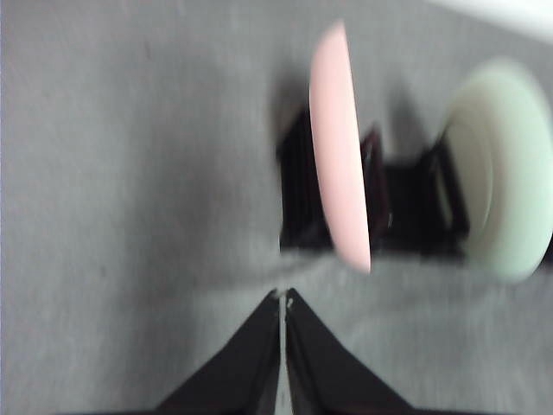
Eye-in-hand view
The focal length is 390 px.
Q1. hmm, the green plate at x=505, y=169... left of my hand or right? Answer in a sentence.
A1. The lateral correction needed for the green plate at x=505, y=169 is to the right.

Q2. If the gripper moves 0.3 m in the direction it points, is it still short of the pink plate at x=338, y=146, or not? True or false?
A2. false

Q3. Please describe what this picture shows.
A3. A pink plate and a pale green plate stand on edge in a black rack on a grey surface, with the dark tips of a gripper visible at the bottom edge.

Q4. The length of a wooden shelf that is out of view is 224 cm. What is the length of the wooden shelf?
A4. The wooden shelf is 224 cm long.

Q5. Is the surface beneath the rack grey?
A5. Yes, it is grey.

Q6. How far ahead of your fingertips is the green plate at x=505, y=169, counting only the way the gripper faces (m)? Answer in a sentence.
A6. The fingertips would come level with the green plate at x=505, y=169 after a forward move of 0.172 m.

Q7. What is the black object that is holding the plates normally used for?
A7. Holding plates upright.

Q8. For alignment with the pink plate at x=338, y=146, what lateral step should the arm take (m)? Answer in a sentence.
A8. The left/right gap between the gripper fingers and the pink plate at x=338, y=146 measures 0.034 m right.

